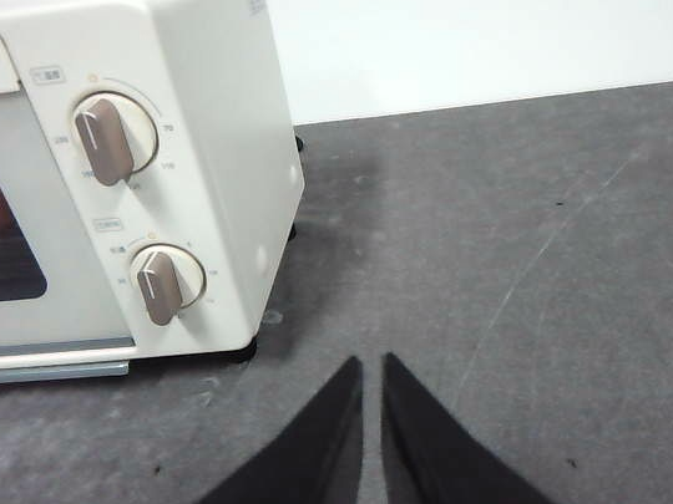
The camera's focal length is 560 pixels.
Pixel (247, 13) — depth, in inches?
around 13.6 in
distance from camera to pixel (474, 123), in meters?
around 0.647 m
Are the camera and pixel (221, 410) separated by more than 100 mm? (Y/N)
Y
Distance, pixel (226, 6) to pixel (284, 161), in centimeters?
around 12.4 cm
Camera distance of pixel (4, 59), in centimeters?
around 23.7 cm
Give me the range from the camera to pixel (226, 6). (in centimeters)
around 30.8 cm
